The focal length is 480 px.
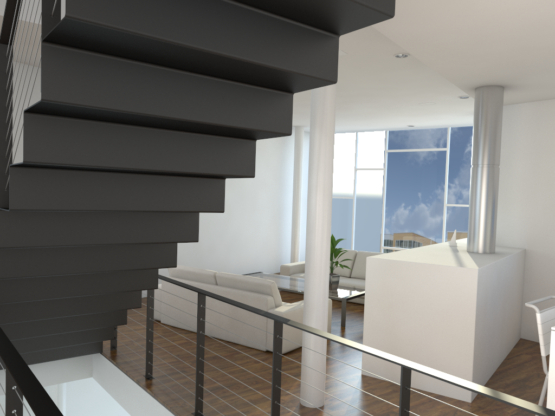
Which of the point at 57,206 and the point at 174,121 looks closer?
the point at 174,121

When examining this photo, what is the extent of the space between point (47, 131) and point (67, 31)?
44 centimetres

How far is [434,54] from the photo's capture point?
3.10 meters

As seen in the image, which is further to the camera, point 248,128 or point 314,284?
point 314,284

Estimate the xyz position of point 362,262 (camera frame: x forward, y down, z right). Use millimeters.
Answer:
(6292, 549, 1118)

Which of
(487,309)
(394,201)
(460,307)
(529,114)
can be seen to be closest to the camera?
(460,307)

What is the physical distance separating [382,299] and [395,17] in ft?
5.95

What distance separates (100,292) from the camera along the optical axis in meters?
2.71

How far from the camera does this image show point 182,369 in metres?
3.41

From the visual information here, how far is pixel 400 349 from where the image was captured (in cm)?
327

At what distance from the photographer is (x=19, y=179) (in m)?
1.77

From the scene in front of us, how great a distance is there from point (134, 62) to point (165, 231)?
1058 mm

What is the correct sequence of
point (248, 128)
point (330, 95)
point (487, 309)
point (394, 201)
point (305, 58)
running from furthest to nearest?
point (394, 201) > point (487, 309) > point (330, 95) > point (248, 128) > point (305, 58)

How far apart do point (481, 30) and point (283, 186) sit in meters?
5.41

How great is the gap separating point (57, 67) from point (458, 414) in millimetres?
2739

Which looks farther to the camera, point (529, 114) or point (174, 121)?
point (529, 114)

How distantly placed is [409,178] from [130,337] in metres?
5.26

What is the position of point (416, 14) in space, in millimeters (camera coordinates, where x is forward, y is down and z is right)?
(2455, -1052, 710)

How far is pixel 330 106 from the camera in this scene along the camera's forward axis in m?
2.78

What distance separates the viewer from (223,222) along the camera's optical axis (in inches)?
268

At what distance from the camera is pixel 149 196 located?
2085 millimetres

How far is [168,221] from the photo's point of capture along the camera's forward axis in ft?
7.92

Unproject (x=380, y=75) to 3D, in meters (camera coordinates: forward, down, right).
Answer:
(4.45, -1.34, 0.96)
